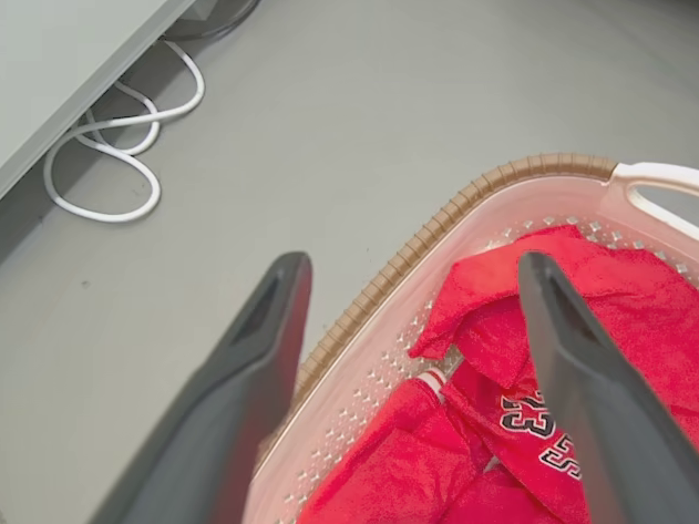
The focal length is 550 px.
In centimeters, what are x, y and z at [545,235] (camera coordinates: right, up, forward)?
(9.9, 1.3, 26.6)

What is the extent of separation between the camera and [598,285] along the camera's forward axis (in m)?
0.245

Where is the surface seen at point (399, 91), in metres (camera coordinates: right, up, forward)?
(0.046, 0.161, 0.502)

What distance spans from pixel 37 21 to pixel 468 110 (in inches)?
14.23

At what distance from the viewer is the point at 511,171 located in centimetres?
26.4

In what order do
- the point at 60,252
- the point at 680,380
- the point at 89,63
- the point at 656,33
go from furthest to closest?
the point at 60,252, the point at 89,63, the point at 656,33, the point at 680,380

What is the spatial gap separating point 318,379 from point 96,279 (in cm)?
34.9

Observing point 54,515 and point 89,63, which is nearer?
point 54,515

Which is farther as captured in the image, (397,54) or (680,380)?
(397,54)

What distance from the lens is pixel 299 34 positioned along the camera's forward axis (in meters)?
0.572

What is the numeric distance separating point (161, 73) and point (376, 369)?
460 millimetres

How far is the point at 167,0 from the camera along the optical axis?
1.729 ft

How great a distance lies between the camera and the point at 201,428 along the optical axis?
7.2cm

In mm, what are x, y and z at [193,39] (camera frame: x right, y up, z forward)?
(-170, 244, 609)

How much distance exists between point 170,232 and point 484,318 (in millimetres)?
342

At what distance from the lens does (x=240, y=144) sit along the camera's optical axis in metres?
0.539

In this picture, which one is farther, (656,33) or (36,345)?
(36,345)

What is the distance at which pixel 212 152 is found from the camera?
547mm

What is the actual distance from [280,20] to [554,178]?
430mm

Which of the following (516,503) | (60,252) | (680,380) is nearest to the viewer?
(680,380)

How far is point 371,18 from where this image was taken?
54.8 cm

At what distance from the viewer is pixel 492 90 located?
1.543 feet
